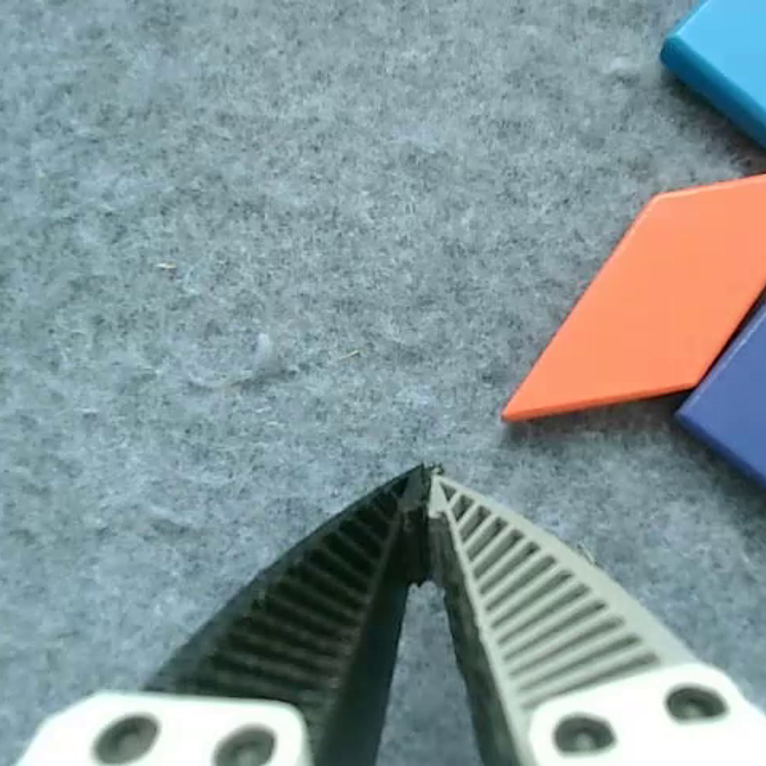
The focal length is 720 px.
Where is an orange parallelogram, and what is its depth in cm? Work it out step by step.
Pixel: (677, 288)
Opposite edges: (615, 249), (733, 331)
Span in the image = sqrt((733 - 615)^2 + (331 - 249)^2) = 144 px
Real span ≈ 2.5 cm
Distance = focal length * real span / span in the image = 720 * 2.5 / 144 = 12.5 cm
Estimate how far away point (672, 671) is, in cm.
7.8
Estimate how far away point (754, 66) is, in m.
0.128
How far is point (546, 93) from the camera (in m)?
0.141
